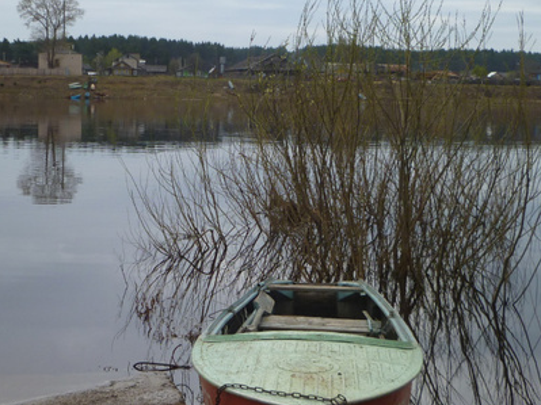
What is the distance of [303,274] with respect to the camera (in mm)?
12825

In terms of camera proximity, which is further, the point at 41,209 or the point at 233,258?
the point at 41,209

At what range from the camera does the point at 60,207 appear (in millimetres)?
21061

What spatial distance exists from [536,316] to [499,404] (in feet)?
14.5

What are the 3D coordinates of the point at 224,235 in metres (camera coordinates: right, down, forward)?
(-0.95, 0.66, 16.39)

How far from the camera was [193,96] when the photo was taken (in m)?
14.1

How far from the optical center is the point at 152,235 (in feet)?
56.9

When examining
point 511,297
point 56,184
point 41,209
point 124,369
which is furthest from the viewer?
point 56,184

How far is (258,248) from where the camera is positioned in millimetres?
16096

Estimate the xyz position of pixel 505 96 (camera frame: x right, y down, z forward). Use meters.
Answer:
(3.07, -1.40, 11.22)

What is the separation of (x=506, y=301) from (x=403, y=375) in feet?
25.3

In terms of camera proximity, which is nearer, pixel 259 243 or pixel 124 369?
pixel 124 369

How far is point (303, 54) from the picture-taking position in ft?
39.5

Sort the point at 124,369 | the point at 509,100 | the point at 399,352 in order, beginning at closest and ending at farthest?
the point at 399,352
the point at 124,369
the point at 509,100

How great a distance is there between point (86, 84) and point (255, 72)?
6687 centimetres

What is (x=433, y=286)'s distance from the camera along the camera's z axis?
42.9 feet

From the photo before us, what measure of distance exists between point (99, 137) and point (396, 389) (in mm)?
36516

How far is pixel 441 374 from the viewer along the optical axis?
10.2 metres

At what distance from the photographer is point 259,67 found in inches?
511

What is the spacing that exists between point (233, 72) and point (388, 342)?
425 inches

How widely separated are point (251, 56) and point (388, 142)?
10.3 feet

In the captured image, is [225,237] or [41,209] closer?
[225,237]

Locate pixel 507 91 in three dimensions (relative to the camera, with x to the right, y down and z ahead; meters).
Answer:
(3.18, -1.51, 11.50)
